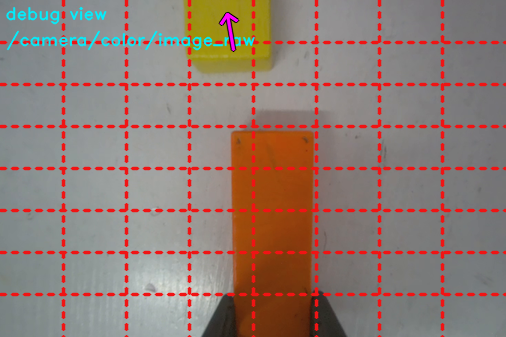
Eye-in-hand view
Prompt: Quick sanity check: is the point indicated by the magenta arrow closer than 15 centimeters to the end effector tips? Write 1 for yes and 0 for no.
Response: 1

